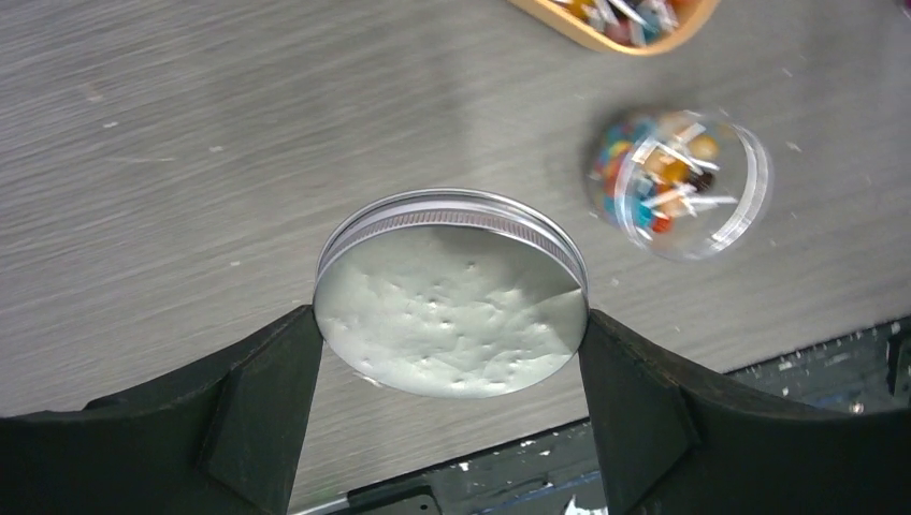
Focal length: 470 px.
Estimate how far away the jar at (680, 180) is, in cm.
28.3
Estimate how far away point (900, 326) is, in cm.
39.2
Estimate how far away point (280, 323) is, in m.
0.127
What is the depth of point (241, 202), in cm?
28.4
